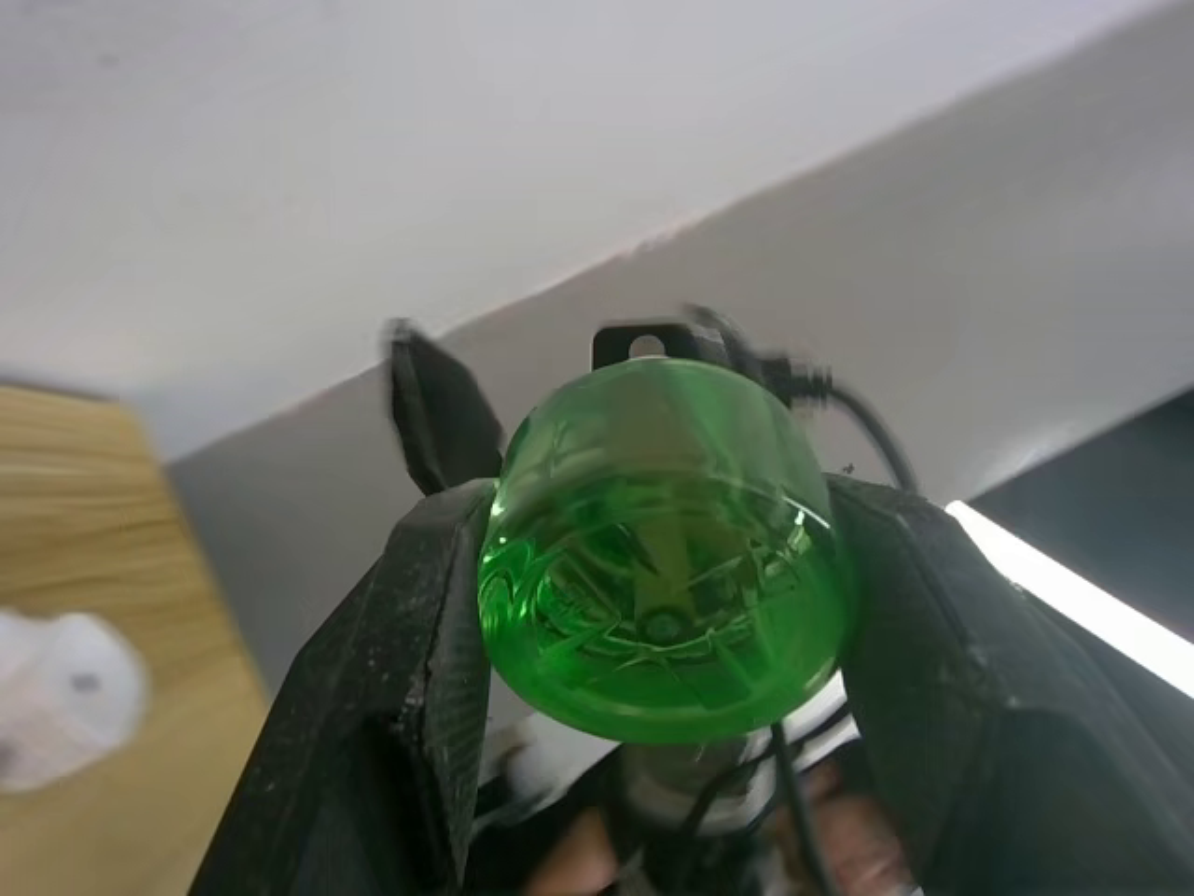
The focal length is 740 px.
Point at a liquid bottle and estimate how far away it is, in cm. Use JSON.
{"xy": [652, 540], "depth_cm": 7.9}
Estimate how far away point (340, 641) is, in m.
0.066
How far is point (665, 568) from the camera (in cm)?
8.0
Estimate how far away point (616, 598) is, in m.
0.083
